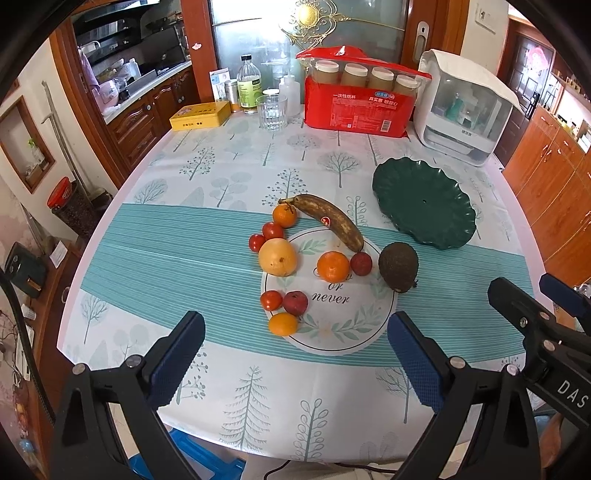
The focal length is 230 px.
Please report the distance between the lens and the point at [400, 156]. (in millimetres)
roughly 495 millimetres
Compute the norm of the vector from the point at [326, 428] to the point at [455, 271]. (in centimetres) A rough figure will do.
roughly 33 centimetres
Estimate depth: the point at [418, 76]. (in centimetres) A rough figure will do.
roughly 38 centimetres
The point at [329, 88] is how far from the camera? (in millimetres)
roughly 429 millimetres
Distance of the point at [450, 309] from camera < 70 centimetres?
yes
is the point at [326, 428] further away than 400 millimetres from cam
no
